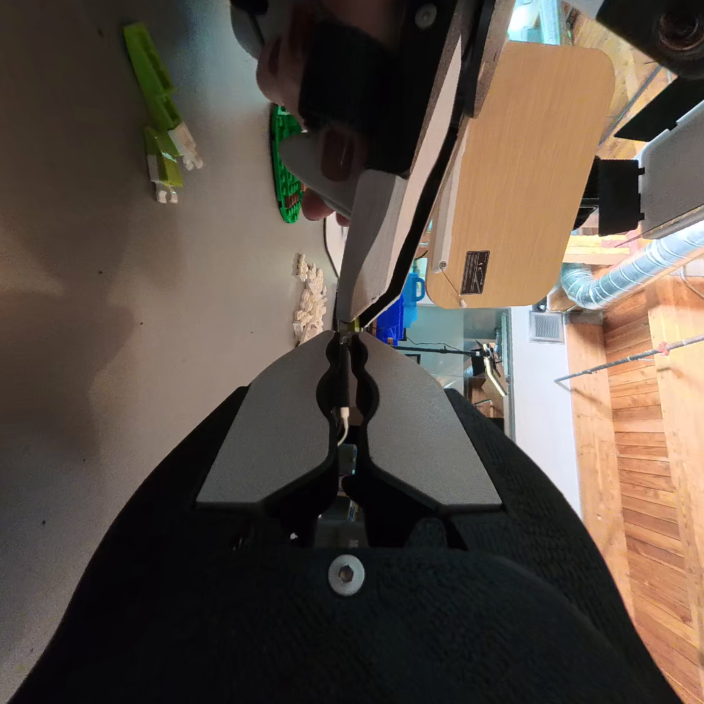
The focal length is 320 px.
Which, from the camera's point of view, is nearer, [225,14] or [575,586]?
[575,586]

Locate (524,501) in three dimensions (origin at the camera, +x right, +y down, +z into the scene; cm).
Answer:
(3.5, 3.1, 6.5)

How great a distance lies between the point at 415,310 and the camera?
2.28m

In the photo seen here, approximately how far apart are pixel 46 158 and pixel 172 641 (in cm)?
10.3

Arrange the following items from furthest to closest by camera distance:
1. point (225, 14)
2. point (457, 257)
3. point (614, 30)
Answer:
point (457, 257) → point (225, 14) → point (614, 30)

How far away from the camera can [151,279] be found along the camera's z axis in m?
0.11

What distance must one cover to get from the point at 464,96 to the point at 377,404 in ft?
0.42

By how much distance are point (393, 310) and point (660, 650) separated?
3.94m

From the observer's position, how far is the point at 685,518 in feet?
7.60

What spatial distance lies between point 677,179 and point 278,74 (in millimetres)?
843

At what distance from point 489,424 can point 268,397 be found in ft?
0.20

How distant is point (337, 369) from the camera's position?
0.12m

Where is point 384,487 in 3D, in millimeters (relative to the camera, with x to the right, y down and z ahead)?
(7, 30, 68)

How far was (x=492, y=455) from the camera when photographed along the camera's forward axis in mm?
74

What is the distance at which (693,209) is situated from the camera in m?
0.57

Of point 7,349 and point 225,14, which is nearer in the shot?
point 7,349

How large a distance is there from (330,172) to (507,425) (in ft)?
14.05

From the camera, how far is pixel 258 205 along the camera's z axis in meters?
0.20

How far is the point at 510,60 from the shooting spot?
0.40 metres

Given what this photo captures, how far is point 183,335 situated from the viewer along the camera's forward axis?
0.13 meters

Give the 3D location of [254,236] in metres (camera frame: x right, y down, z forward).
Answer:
(-0.060, -0.070, 0.195)

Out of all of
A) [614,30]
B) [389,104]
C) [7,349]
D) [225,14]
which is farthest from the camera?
[225,14]

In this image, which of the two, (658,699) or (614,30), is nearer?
(658,699)
